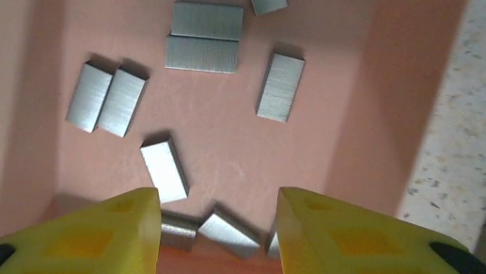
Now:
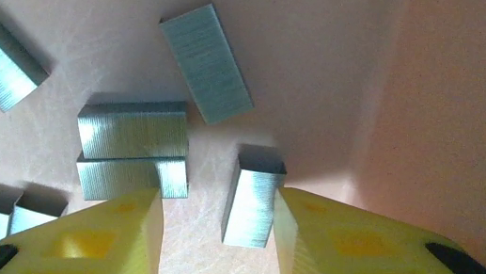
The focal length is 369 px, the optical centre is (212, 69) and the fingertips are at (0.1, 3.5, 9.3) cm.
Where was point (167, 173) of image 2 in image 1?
[225, 52]
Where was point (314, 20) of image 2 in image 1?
out of view
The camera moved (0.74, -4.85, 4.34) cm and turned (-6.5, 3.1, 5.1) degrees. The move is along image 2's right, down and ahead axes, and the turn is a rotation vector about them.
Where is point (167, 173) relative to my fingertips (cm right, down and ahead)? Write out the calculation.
In image 1: (225, 52)
Lens distortion: small
Without the rotation = (225, 52) rotated by (6.5, -3.1, -5.1) degrees = (202, 9)
Disparity in y = 9 − 173 = -164 px
Pixels from centre = 9 − 69 = -60 px
Depth = (focal length × move down − pixels from centre × move ahead) ÷ disparity = (369 × (-4.85) − (-60) × 4.34) ÷ (-164) = (-1789.65 − (-260.4)) ÷ (-164) = -1529.25 ÷ (-164) = 9.3 cm
Right of the camera = (x − centre x) × depth ÷ focal length = (167 − 212) × 9.3 ÷ 369 = -1.1 cm
Down from the camera = (y − centre y) × depth ÷ focal length = (173 − 69) × 9.3 ÷ 369 = 2.6 cm
From the fingertips = (right, down, depth) − fingertips = (-1.1, 2.6, 9.3) − (0.1, 3.5, 9.3) = (-1.2, -0.9, 0.0) cm
Would closing now pinch that exact spot? yes
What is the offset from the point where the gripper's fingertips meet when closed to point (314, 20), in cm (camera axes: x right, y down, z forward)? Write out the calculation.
In image 1: out of view, so can't triangulate
Depth by eye ≈ 8.4 cm
Right of the camera = (x − centre x) × depth ÷ focal length = (314 − 212) × 8.4 ÷ 369 = 2.3 cm
Down from the camera = (y − centre y) × depth ÷ focal length = (20 − 69) × 8.4 ÷ 369 = -1.1 cm
From the fingertips = (right, down, depth) − fingertips = (2.3, -1.1, 8.4) − (0.1, 3.5, 9.3) = (2.2, -4.6, -0.9) cm
Would closing now pinch that exact spot? no
